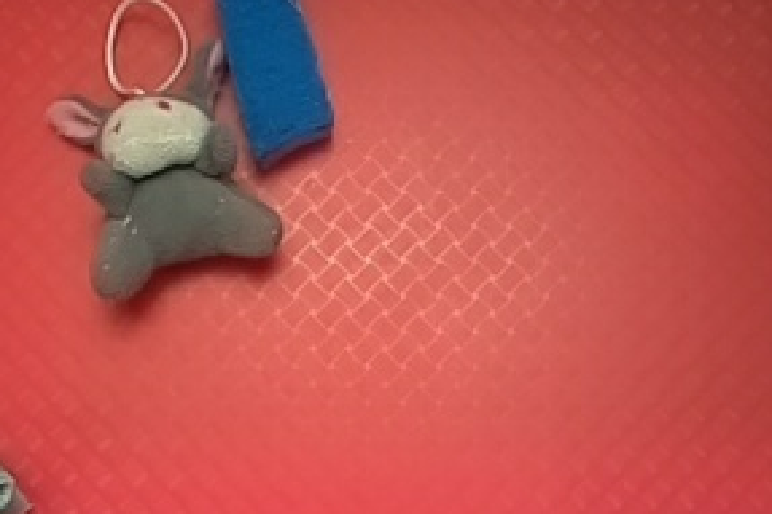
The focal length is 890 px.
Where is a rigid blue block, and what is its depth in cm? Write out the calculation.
Pixel: (270, 52)
Opposite edges: (230, 63), (310, 40)
Apparent size = √((310 - 230)² + (63 - 40)²) = 83 px
Actual size ≈ 2.8 cm
Depth = focal length · actual size / apparent size = 890 · 2.8 / 83 = 30.0 cm
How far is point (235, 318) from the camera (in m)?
0.30
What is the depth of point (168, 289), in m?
0.30
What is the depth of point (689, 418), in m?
0.29
